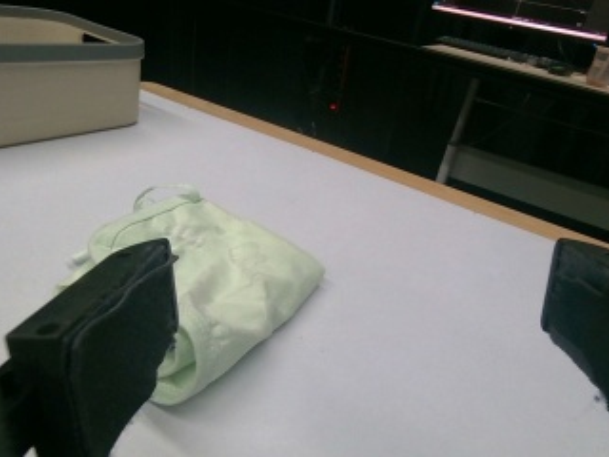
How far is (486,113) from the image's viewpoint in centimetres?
165.2

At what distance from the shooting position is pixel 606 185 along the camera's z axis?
1.519 meters

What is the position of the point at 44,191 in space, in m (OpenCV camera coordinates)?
(-0.201, -0.029, 0.330)

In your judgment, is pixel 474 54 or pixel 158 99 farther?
pixel 474 54

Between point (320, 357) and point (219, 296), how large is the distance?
65 mm

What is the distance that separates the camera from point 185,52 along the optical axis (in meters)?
1.505

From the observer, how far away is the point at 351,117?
6.836 ft

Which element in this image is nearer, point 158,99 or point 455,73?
point 158,99

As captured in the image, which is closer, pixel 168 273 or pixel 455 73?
pixel 168 273

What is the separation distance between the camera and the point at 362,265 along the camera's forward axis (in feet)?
1.025

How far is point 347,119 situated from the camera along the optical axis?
2125 millimetres

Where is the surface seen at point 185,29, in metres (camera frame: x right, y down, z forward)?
(-0.415, -0.698, 1.467)

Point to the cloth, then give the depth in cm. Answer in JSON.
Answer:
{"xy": [217, 286], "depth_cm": 22.5}

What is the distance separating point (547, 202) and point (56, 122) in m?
1.728

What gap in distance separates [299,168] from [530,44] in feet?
4.567

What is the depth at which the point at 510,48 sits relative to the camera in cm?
145.8

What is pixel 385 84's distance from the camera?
5.721ft

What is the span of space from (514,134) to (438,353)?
165.8 cm
